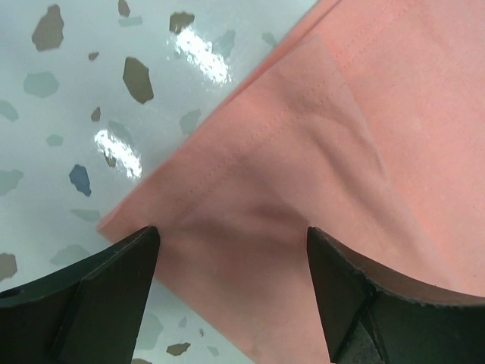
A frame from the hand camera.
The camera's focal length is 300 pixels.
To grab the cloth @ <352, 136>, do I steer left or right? The cloth @ <352, 136>? right.
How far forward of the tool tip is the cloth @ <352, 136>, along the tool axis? Around 4 centimeters to go.
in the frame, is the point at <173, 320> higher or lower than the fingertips In the frame, the point at <173, 320> appears lower than the fingertips.
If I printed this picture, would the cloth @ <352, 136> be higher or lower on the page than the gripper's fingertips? In the picture, the cloth @ <352, 136> appears higher than the gripper's fingertips.
